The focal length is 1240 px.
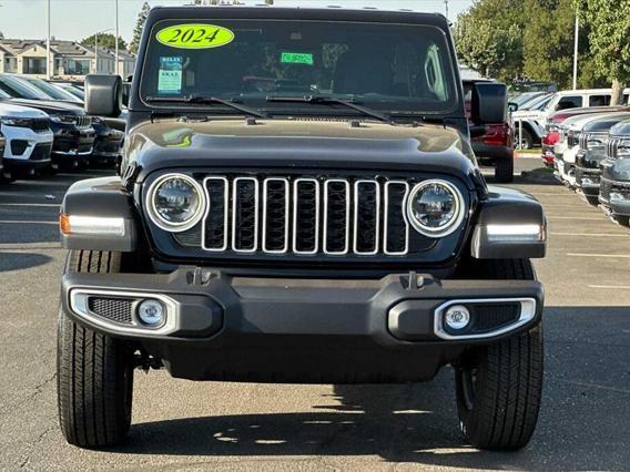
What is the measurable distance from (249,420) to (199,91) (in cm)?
166

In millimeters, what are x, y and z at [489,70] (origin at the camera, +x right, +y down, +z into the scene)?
(10035, -9525, 71224)

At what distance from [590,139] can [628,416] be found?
10267 millimetres

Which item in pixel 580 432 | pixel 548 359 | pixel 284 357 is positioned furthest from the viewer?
pixel 548 359

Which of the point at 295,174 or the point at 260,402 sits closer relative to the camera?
the point at 295,174

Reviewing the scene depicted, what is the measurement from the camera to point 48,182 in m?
20.6

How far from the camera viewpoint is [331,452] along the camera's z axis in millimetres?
5469

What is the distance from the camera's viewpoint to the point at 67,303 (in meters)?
4.74

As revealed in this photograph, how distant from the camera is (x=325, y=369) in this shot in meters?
4.90

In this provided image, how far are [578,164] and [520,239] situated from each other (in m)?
11.7

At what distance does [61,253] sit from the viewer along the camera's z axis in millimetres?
12093

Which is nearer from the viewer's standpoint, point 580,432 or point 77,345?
point 77,345

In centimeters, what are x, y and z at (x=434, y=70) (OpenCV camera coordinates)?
(62, -86, 644)

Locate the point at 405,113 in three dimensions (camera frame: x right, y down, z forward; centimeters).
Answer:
(45, -61, 622)

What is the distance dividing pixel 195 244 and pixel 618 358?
12.1 feet

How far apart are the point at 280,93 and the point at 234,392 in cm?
159

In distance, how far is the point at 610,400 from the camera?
6.56 meters

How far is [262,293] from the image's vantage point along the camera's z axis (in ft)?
15.2

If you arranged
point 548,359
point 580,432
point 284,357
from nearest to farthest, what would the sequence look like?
1. point 284,357
2. point 580,432
3. point 548,359

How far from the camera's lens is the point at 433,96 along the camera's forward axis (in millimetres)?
6350

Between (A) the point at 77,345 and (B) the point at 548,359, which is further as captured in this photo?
(B) the point at 548,359

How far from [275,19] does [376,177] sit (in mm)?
1866

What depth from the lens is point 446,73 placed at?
643 cm
